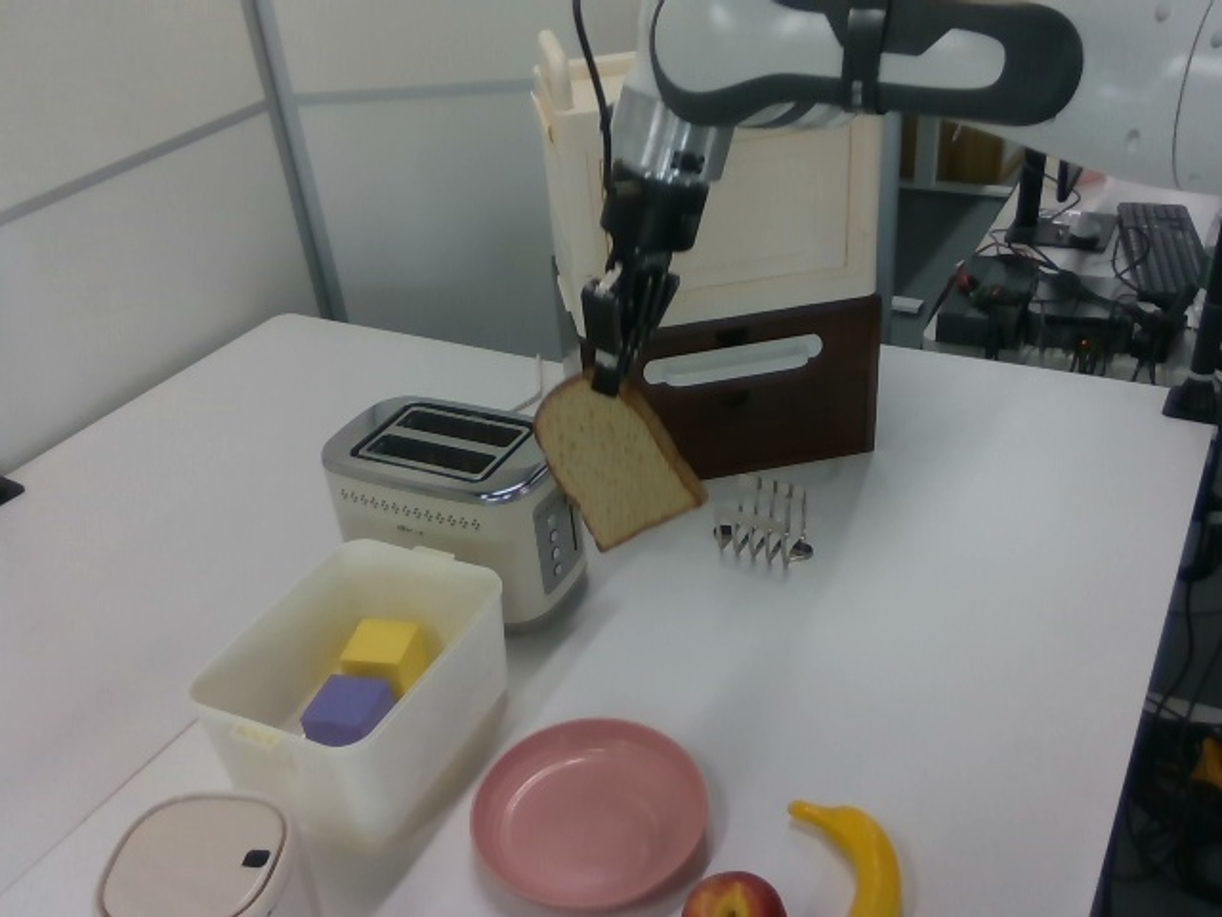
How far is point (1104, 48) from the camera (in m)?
0.603
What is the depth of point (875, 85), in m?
0.646
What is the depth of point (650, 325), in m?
0.942
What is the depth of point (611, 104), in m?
0.895
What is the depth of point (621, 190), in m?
0.855
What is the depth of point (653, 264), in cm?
90.1
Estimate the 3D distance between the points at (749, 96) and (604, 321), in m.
0.232
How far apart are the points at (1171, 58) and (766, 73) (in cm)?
21.3
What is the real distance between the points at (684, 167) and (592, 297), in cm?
11.4
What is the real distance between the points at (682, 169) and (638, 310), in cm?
11.6
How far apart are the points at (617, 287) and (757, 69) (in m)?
0.242
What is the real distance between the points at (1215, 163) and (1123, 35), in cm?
8.1
